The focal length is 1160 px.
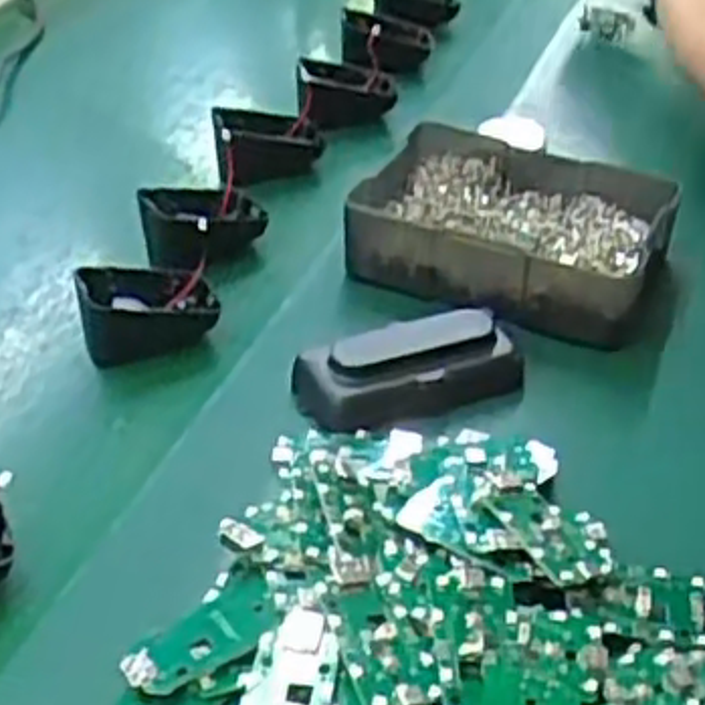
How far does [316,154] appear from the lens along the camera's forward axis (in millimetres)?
757

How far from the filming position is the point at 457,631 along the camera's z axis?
41.2 centimetres

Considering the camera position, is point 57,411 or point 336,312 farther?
point 336,312

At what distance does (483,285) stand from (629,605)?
216 millimetres

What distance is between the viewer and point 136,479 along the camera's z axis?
0.516 meters

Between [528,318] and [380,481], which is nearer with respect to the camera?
[380,481]

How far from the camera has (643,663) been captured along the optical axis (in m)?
0.424

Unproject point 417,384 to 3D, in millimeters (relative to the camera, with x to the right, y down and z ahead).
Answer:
(30, 15, 543)

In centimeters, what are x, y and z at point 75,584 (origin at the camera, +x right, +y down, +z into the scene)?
(-10.9, 9.2, 46.5)

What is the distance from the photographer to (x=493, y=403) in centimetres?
55.7

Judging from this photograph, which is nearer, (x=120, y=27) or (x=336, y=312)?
(x=336, y=312)

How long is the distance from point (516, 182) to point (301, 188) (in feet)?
0.447

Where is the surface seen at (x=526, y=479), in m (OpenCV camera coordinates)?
(0.073, 0.053, 0.485)

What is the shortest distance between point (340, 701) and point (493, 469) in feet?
0.433

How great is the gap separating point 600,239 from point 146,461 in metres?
0.272

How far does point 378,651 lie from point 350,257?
274 millimetres

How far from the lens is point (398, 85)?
835mm

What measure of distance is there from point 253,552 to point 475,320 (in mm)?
175

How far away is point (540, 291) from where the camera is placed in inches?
23.15

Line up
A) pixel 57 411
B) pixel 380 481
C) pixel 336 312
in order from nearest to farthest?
pixel 380 481 < pixel 57 411 < pixel 336 312

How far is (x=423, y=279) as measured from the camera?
61.6cm

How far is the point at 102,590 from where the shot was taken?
462mm

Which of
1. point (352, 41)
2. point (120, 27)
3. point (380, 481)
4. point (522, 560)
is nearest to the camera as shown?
point (522, 560)
